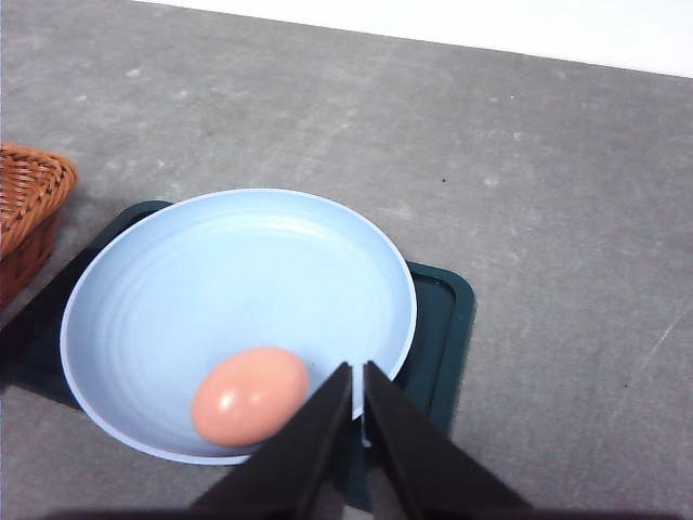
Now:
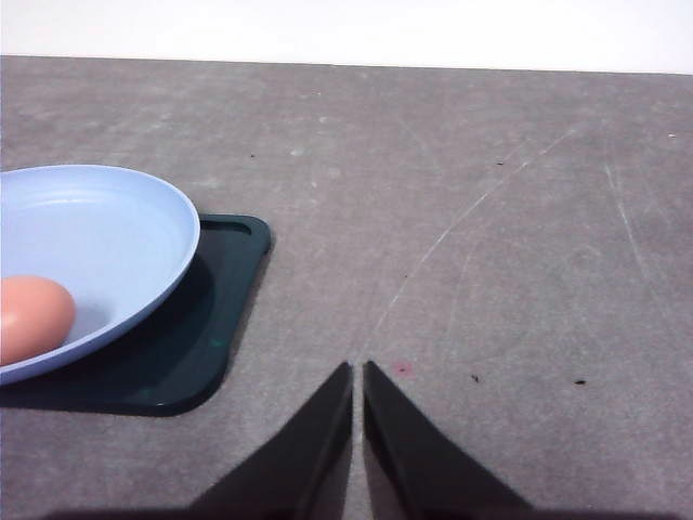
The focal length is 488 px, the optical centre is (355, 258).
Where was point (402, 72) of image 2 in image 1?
[605, 73]
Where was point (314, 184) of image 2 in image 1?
[513, 231]
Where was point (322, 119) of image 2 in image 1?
[516, 136]
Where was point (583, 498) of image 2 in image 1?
out of view
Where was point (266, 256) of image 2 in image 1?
[469, 326]
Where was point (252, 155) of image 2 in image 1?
[444, 179]
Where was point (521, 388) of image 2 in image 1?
out of view
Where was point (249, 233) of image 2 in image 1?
[453, 295]
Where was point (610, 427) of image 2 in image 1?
out of view
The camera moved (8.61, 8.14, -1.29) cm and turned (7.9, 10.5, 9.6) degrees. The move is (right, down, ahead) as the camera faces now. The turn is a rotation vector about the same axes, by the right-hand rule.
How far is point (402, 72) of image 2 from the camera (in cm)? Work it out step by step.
Match in image 1: (605, 73)
Lens distortion: small
Without the rotation = (605, 73) rotated by (-7.9, -10.5, -9.6) degrees = (468, 128)
Disparity in x = 468 - 402 = 66 px
Pixels from centre = 468 - 355 = 113 px
Depth = (focal length × move right - pixels from centre × move ahead) / disparity = (488 × 8.61 - 113 × (-1.29)) / 66 = (4201.68 - (-145.77)) / 66 = 4347.45 / 66 = 65.9 cm
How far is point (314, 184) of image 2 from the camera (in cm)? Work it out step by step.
Match in image 1: (513, 231)
Lens distortion: small
Without the rotation = (513, 231) rotated by (-7.9, -10.5, -9.6) degrees = (418, 280)
Disparity in x = 418 - 314 = 104 px
Pixels from centre = 418 - 355 = 63 px
Depth = (focal length × move right - pixels from centre × move ahead) / disparity = (488 × 8.61 - 63 × (-1.29)) / 104 = (4201.68 - (-81.27)) / 104 = 4282.95 / 104 = 41.2 cm
